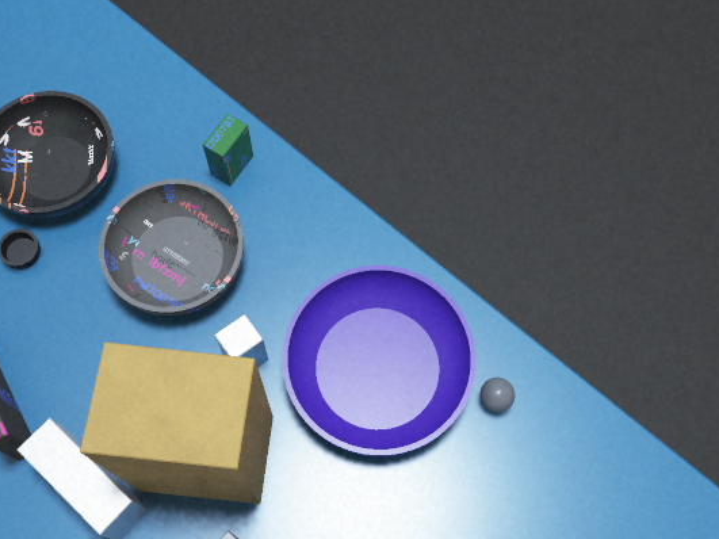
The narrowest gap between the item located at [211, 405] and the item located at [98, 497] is 0.4 centimetres.
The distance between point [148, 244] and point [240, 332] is 12.5 centimetres.
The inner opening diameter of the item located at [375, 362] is 13.0 centimetres.
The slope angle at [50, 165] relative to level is 0 degrees.
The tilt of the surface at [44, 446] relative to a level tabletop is 0 degrees.
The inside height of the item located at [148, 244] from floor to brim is 2.9 centimetres.
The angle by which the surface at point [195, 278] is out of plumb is 90 degrees.
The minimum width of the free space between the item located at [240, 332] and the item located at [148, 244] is 3.0 centimetres.
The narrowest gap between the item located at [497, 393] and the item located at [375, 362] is 1.3 centimetres.
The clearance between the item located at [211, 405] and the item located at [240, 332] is 2.4 centimetres.
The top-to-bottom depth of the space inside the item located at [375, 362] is 3.2 centimetres.
